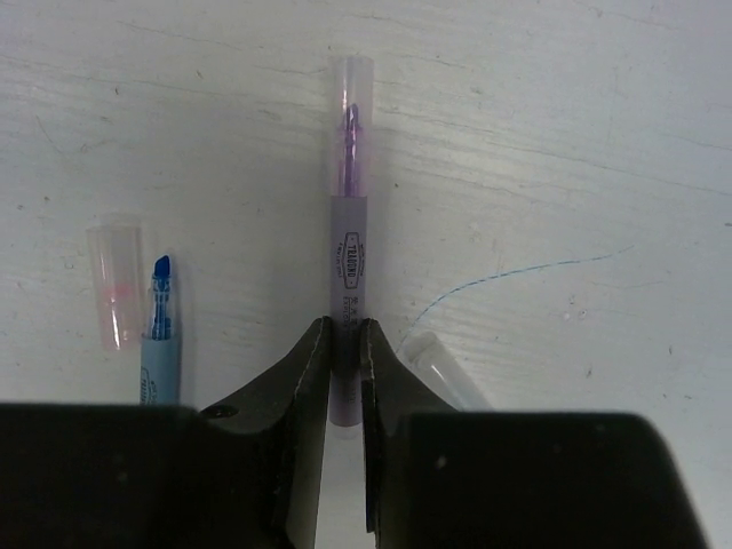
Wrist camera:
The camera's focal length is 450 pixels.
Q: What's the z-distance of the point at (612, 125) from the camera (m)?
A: Roughly 0.142 m from the viewpoint.
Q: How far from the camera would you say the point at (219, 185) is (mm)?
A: Somewhere near 140 mm.
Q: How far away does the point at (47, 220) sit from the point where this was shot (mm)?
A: The camera is 140 mm from the point at (47, 220).
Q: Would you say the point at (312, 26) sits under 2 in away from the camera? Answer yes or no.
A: no
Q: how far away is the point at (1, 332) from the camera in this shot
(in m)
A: Its depth is about 0.147 m.
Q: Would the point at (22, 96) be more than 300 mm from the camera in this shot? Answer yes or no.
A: no
